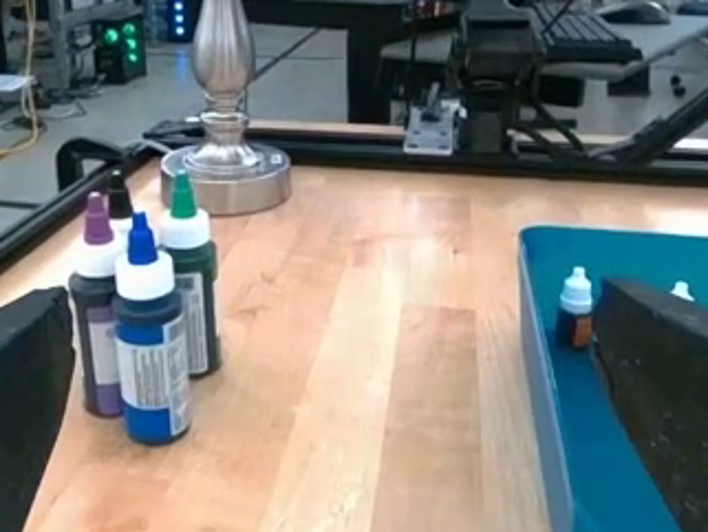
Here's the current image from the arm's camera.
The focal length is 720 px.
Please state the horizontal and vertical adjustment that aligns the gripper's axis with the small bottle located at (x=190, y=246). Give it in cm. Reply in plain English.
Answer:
In the gripper's own frame, pointing the fingers straight at the small bottle located at (x=190, y=246) calls for a shift of 5.0cm left and 11.4cm down.
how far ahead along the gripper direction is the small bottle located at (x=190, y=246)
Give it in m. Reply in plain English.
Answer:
The gripper's remaining advance to be level with the small bottle located at (x=190, y=246) is 0.257m.
